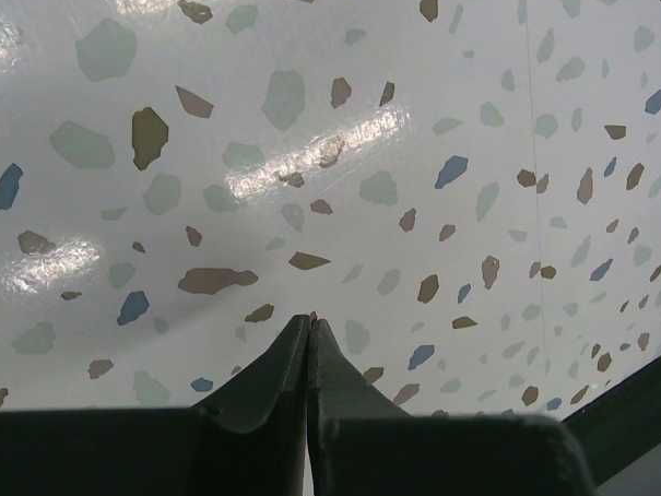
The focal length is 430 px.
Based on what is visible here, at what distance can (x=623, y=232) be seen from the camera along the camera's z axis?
0.263 m

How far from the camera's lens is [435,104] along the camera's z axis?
0.592 ft

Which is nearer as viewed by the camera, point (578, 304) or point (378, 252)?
point (378, 252)

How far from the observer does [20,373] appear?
157 mm

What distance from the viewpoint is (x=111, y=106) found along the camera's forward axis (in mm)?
137

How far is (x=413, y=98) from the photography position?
17.6cm

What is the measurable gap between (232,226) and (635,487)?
486 mm

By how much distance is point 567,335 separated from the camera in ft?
0.924

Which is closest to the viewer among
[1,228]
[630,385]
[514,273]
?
[1,228]

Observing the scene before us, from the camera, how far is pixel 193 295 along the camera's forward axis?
17.2cm

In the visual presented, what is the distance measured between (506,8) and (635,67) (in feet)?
0.299

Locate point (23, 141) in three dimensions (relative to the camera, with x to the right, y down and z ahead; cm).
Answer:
(-9.5, -3.3, 13.2)

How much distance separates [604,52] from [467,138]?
0.085 m

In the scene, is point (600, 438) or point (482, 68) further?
point (600, 438)

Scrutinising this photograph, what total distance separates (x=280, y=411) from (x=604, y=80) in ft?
0.754

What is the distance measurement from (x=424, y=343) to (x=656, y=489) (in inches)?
15.98

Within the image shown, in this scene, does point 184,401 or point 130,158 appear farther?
point 184,401

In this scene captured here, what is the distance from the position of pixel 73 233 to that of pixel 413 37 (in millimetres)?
145

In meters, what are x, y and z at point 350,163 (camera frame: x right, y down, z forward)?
(0.008, -0.035, 0.176)

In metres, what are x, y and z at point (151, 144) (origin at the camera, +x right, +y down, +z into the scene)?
(-0.061, -0.035, 0.146)

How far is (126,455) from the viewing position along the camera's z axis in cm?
3.1

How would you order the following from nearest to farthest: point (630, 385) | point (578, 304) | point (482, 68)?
point (482, 68), point (578, 304), point (630, 385)

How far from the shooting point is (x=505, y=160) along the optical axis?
0.205 meters
